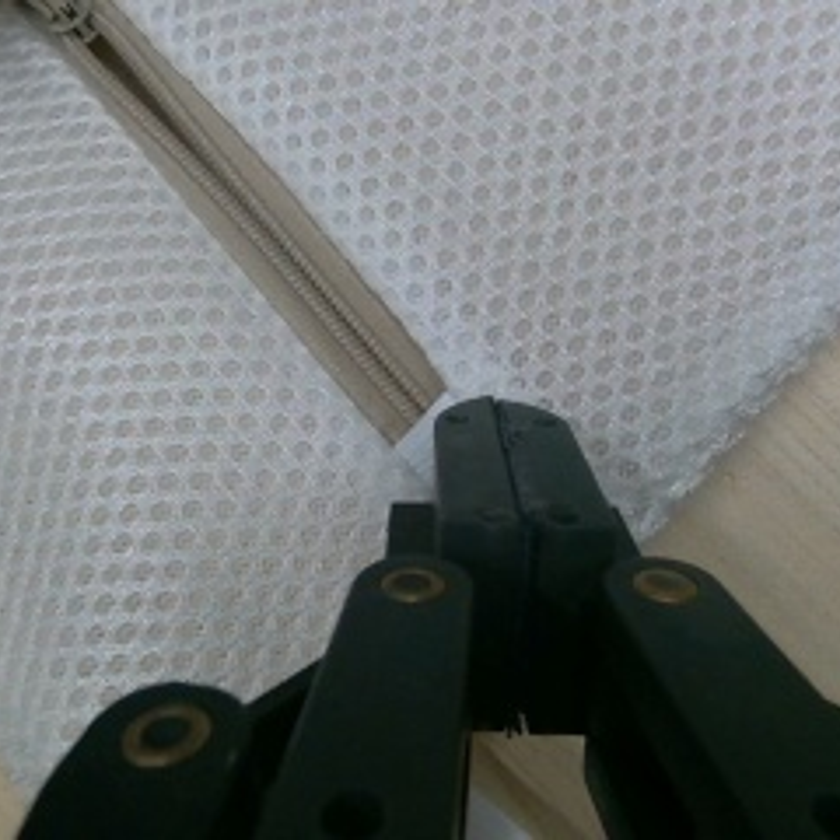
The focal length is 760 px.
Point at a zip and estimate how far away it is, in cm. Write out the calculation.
Location: (267, 239)
Endpoints: (206, 223), (271, 169)
Apparent size = sqrt((271 - 206)^2 + (223 - 169)^2) = 85 px
Real size ≈ 1.3 cm
Depth = focal length * real size / apparent size = 760 * 1.3 / 85 = 11.6 cm
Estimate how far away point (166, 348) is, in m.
0.12
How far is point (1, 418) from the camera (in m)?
0.12
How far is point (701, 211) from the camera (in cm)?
11.0
